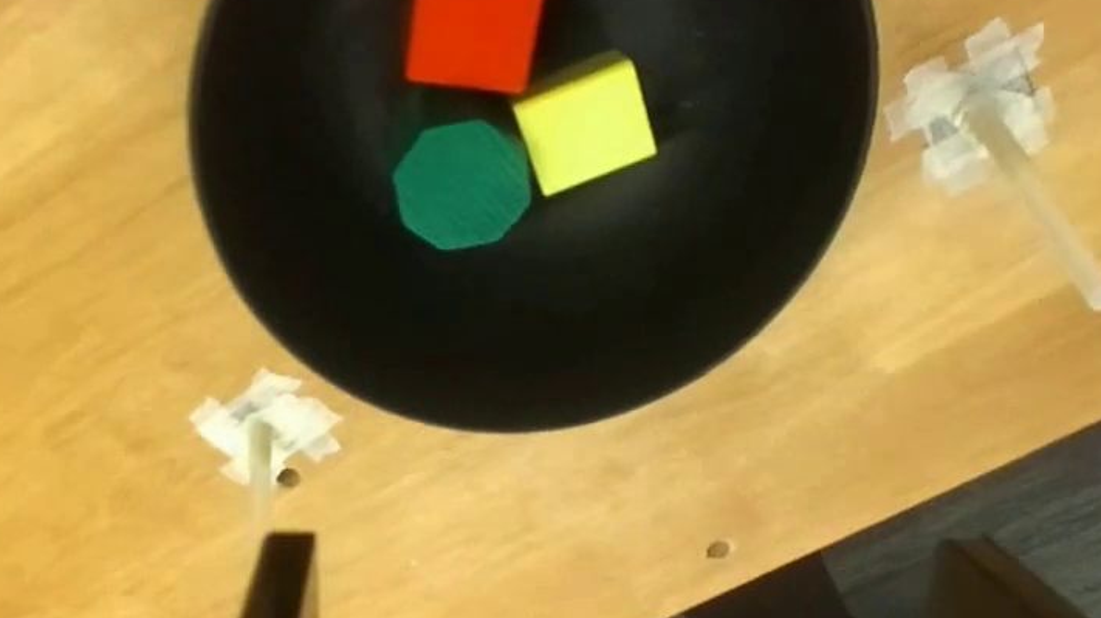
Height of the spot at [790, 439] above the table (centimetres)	0
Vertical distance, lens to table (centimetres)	33
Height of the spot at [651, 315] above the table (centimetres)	3
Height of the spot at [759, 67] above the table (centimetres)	2
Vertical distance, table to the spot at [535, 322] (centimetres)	3
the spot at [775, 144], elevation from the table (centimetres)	3
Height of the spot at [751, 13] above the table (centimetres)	2
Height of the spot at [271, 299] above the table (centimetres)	4
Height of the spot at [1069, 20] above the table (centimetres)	0
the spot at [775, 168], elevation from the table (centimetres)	3
